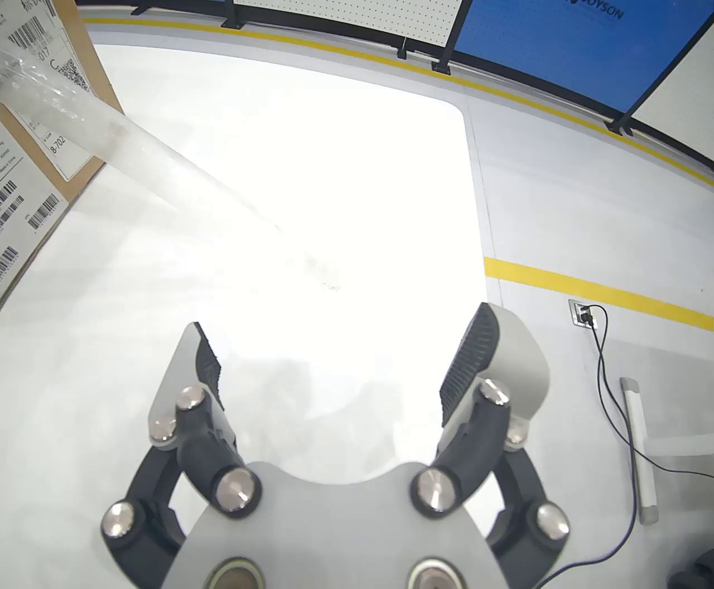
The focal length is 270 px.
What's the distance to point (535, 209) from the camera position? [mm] approx. 1236 mm
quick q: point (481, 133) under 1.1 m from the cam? no
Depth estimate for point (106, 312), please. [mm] approx. 197 mm
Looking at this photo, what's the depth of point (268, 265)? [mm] approx. 229 mm
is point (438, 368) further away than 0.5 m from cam no
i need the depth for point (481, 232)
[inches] approx. 43.2 in
